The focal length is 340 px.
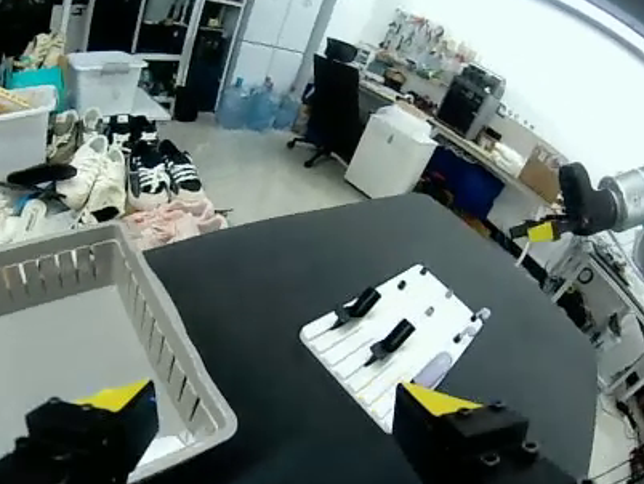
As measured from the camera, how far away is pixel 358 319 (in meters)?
0.419

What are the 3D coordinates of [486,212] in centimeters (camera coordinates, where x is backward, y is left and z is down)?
(-294.0, -156.5, -29.4)

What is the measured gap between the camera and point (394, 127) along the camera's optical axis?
7.616 ft

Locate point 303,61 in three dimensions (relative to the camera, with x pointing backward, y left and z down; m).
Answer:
(-3.424, 0.154, -2.032)

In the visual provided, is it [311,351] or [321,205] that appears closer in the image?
[311,351]

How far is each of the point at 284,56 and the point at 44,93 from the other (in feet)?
9.574

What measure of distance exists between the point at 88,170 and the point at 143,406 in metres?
0.865

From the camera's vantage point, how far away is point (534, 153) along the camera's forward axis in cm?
210.2

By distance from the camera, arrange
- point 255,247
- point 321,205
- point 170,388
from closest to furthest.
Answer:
point 170,388
point 255,247
point 321,205

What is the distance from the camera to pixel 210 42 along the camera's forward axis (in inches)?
104.51

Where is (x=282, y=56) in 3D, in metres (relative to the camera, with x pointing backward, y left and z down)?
(-3.195, 0.361, -1.973)

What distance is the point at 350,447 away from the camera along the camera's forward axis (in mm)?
284

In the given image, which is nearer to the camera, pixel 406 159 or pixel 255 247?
pixel 255 247

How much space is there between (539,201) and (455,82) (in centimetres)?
119.8

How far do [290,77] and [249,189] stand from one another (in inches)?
77.13

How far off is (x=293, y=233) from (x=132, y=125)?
0.894 meters

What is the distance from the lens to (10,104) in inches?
25.52

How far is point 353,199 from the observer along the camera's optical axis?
2589mm

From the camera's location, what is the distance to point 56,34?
35.68 inches

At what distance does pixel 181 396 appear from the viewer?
0.786 feet

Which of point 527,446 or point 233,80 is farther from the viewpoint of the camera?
point 233,80

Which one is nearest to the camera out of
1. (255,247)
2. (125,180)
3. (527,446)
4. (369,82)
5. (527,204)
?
(527,446)

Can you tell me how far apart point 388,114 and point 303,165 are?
0.844 m
